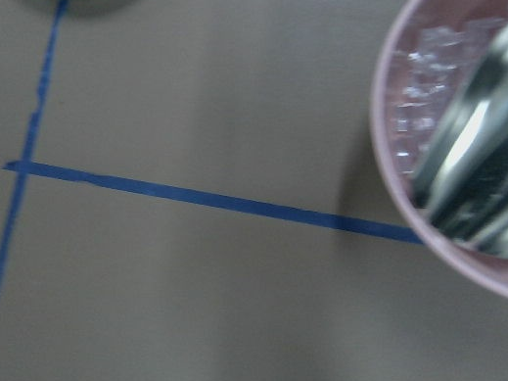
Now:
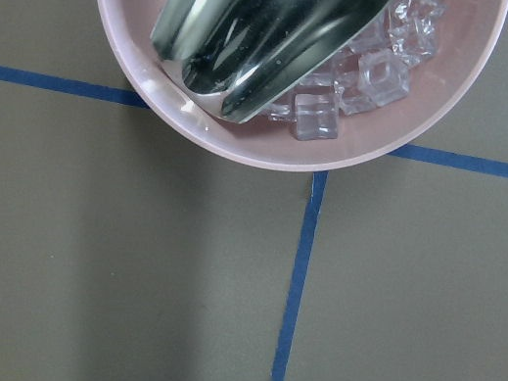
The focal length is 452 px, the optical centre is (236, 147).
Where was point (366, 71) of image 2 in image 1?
out of view
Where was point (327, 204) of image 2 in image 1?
out of view
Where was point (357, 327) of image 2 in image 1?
out of view
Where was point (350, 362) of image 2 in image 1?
out of view
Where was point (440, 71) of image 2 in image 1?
out of view
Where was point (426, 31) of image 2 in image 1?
out of view
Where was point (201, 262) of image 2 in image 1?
out of view
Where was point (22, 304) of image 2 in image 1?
out of view
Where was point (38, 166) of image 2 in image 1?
[251, 291]
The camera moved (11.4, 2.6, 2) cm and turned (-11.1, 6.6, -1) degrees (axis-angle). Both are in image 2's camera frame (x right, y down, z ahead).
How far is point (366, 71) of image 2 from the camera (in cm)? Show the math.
Match in image 1: out of view, so can't triangulate
Depth ≈ 26.3 cm
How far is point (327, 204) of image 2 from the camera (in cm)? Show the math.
Match in image 1: out of view, so can't triangulate
Depth ≈ 32.1 cm
